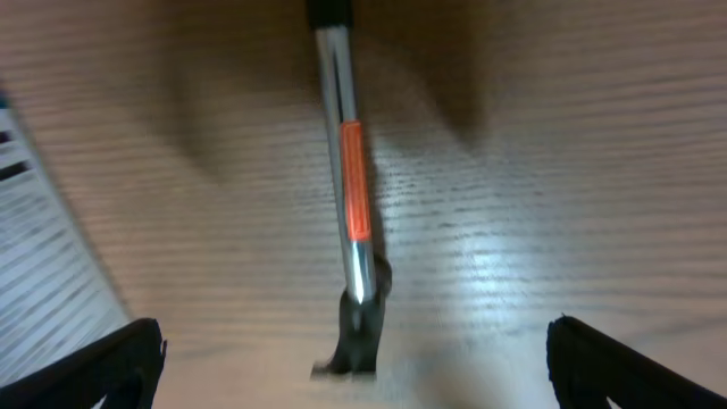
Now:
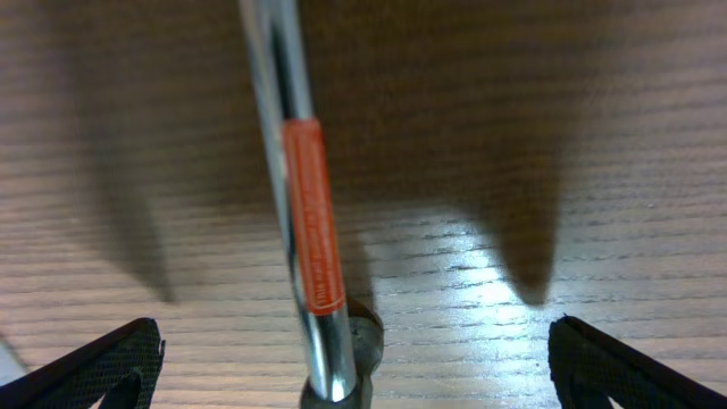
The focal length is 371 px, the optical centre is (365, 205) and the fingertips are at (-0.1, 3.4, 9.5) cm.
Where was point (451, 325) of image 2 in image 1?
[441, 269]
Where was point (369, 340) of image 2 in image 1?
[382, 277]
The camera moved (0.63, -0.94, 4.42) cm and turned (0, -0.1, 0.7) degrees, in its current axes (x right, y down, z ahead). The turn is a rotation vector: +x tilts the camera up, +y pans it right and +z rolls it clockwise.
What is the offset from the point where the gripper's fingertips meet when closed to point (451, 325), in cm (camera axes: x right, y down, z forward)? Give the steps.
Match in image 1: (441, 269)
Lens distortion: small
With the camera's turn undone = (441, 269) rotated by (0, 0.1, -0.7) degrees = (442, 268)
Shift in y = 268 - 325 = -57 px
Pixels from centre = 268 - 205 = 63 px
Depth = (focal length * move down - pixels from centre * move ahead) / shift = (371 * (-0.94) - 63 * 4.42) / (-57) = (-348.74 - 278.46) / (-57) = -627.2 / (-57) = 11.0 cm
Right of the camera = (x - centre x) * depth / focal length = (451 - 365) * 11.0 / 371 = 2.5 cm
Down from the camera = (y - centre y) * depth / focal length = (325 - 205) * 11.0 / 371 = 3.6 cm
Offset = (right, down, depth) - fingertips = (2.5, 3.6, 11.0) - (-0.1, 3.4, 9.5) = (2.6, 0.2, 1.5) cm
Would closing now pinch that exact spot? maybe
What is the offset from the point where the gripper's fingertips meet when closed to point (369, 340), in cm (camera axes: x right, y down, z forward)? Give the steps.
Match in image 1: (382, 277)
Lens distortion: small
With the camera's turn undone = (382, 277) rotated by (0, 0.1, -0.7) degrees = (384, 277)
Shift in y = 277 - 340 = -63 px
Pixels from centre = 277 - 205 = 72 px
Depth = (focal length * move down - pixels from centre * move ahead) / shift = (371 * (-0.94) - 72 * 4.42) / (-63) = (-348.74 - 318.24) / (-63) = -666.98 / (-63) = 10.6 cm
Right of the camera = (x - centre x) * depth / focal length = (369 - 365) * 10.6 / 371 = 0.1 cm
Down from the camera = (y - centre y) * depth / focal length = (340 - 205) * 10.6 / 371 = 3.9 cm
Offset = (right, down, depth) - fingertips = (0.1, 3.9, 10.6) - (-0.1, 3.4, 9.5) = (0.2, 0.5, 1.1) cm
Would closing now pinch that exact spot? maybe
